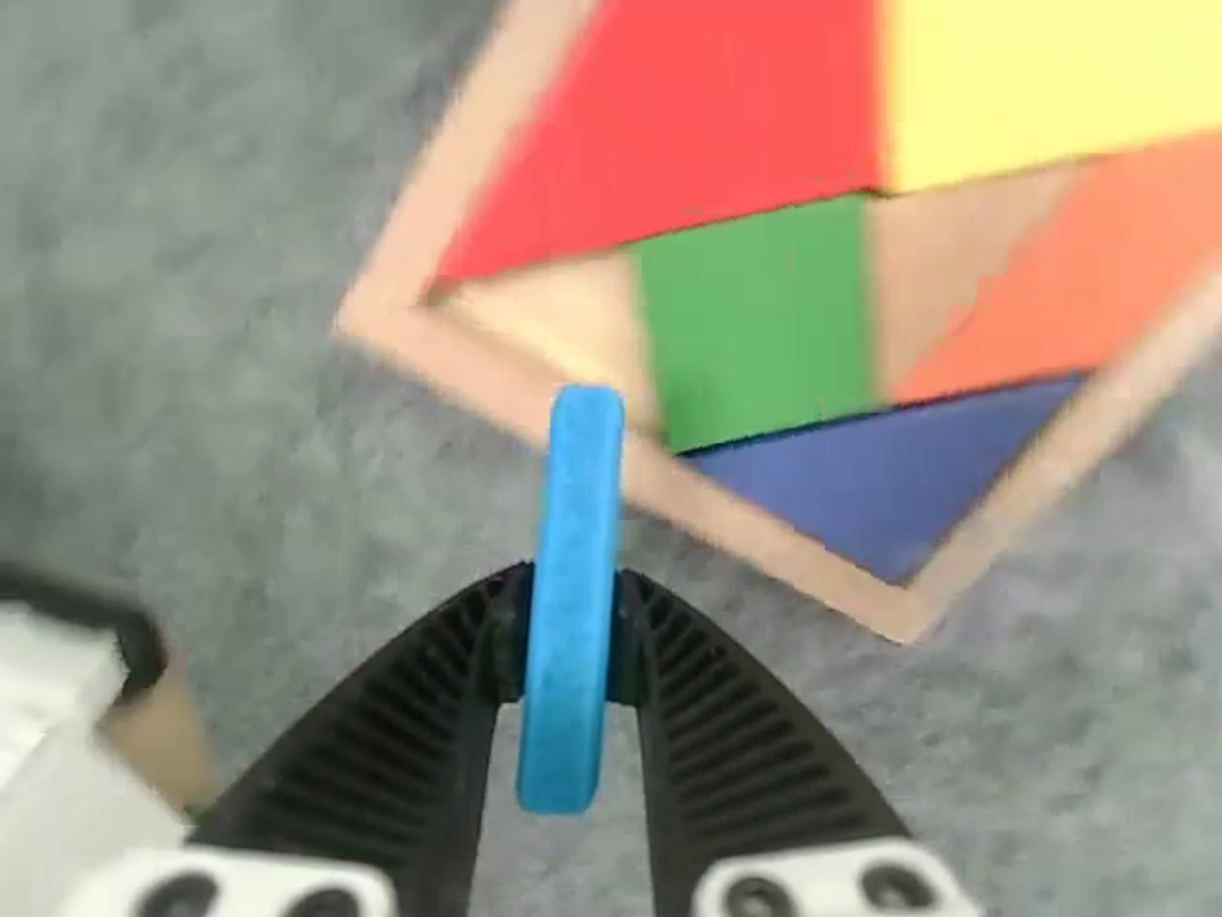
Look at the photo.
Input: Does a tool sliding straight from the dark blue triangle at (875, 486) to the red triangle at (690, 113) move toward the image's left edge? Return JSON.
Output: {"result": "yes"}
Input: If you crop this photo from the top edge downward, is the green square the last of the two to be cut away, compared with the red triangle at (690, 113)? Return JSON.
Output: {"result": "yes"}
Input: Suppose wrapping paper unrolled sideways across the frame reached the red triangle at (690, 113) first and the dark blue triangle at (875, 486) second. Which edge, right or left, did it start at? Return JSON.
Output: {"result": "left"}
